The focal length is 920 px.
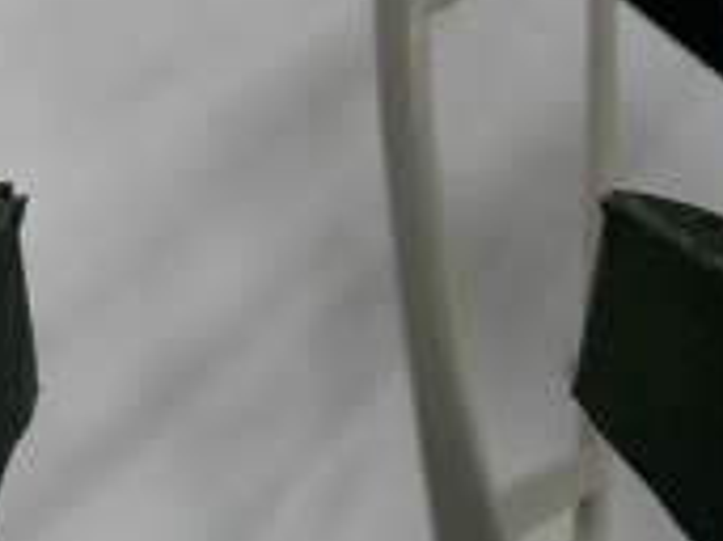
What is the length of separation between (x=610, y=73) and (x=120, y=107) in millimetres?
264

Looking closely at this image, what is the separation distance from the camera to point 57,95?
13.03 inches

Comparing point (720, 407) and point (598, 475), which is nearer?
point (720, 407)

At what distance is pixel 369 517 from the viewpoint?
0.29 m

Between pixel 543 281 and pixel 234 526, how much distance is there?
17.5cm

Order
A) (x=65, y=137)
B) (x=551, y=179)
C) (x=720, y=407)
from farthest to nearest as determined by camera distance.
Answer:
(x=551, y=179), (x=65, y=137), (x=720, y=407)

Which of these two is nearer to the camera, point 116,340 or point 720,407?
point 720,407

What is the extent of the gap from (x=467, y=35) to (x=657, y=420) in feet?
1.24

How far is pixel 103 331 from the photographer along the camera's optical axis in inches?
11.17

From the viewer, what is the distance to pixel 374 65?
418 mm

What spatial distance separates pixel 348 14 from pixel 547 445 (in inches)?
8.56

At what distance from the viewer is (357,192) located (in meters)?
0.37

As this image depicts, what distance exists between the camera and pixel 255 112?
0.37 m

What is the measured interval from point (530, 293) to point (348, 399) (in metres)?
0.10

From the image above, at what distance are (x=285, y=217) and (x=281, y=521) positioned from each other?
0.12 metres

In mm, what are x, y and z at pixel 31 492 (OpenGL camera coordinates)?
(-92, -62, -245)

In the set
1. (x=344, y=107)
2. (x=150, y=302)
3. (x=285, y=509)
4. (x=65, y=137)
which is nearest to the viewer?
(x=285, y=509)

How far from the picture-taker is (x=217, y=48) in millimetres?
382

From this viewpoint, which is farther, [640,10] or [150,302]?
[640,10]

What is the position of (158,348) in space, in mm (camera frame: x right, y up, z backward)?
(-66, -25, -289)

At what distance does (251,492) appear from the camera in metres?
0.27

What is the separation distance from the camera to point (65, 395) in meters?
0.27

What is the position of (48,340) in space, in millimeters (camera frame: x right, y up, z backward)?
(-97, -21, -274)
